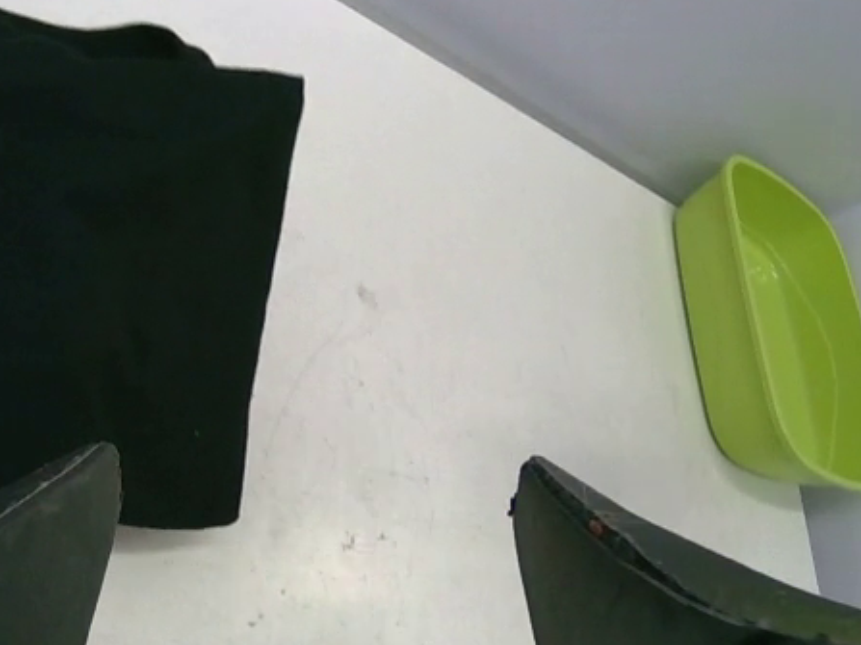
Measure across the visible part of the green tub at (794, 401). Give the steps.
Real size ≈ 35.1 cm
Opposite edges: (740, 156), (812, 483)
Size in pixels = sqrt((812 - 740)^2 + (483 - 156)^2) = 335 px
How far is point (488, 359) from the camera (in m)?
0.593
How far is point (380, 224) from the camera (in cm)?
56.5
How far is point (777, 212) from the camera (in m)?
0.903
